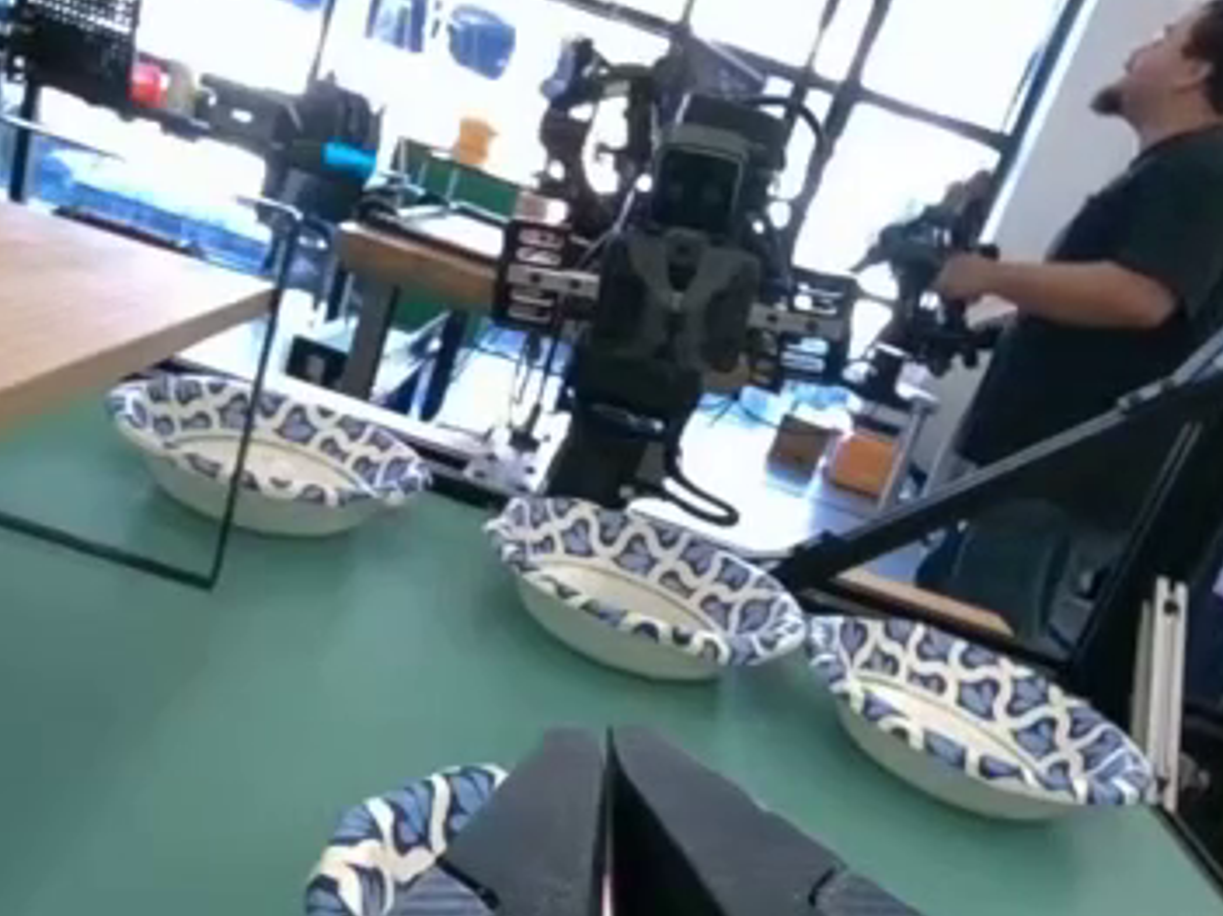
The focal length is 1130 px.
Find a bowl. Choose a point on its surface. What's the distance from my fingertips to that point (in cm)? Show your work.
Where the fingertips would meet: pixel (602, 774), depth ≈ 11.0 cm
Bowl: pixel (1071, 771), depth ≈ 62.5 cm
Ahead = object depth - fingertip depth = 62.5 - 11.0 = 51.5 cm
Right of the fingertips ≈ 31.0 cm
Down from the fingertips ≈ 8.9 cm
Straight-line distance = √(ahead² + right² + down²) = √(51.5² + 31.0² + 8.9²) = 60.8 cm
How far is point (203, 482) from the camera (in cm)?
64.7
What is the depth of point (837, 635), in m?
0.713
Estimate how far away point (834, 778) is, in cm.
61.3
